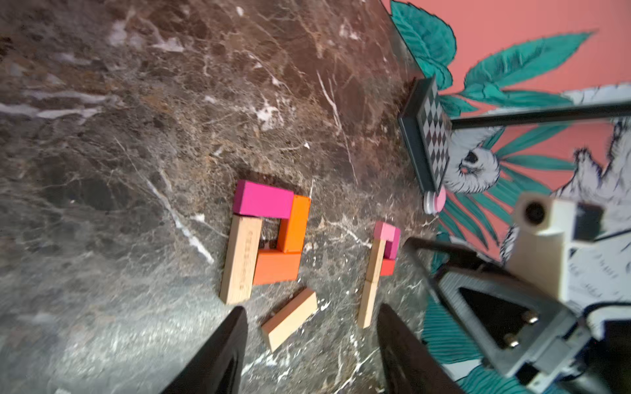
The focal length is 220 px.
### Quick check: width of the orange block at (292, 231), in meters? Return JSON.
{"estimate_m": 0.03}

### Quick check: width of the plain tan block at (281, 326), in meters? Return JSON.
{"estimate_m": 0.03}

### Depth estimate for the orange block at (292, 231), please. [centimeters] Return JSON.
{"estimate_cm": 25}

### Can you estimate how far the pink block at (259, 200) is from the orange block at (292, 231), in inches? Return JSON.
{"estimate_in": 2}

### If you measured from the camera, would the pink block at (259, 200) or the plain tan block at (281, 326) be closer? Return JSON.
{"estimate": "pink block"}

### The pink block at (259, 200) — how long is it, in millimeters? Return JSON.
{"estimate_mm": 61}

